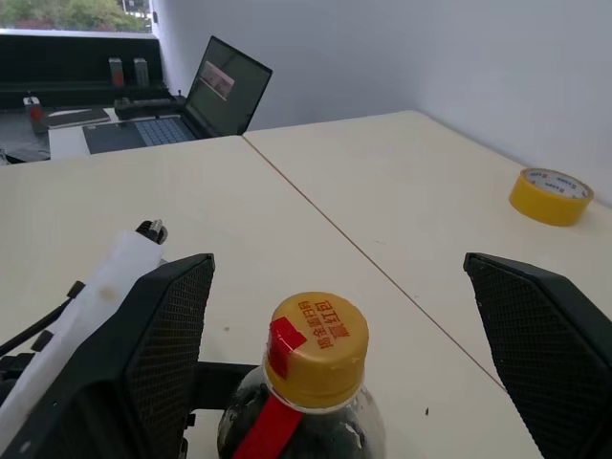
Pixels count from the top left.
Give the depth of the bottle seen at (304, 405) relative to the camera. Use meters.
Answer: The depth is 0.110 meters.
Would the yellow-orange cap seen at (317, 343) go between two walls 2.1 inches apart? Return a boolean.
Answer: true
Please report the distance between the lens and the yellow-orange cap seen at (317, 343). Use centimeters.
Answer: Depth: 10.5 centimeters.
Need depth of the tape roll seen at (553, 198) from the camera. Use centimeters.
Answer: The camera is 46.2 centimeters from the tape roll seen at (553, 198).
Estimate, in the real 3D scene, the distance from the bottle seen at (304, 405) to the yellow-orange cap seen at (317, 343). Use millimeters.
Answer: Around 21 millimeters, point to point.
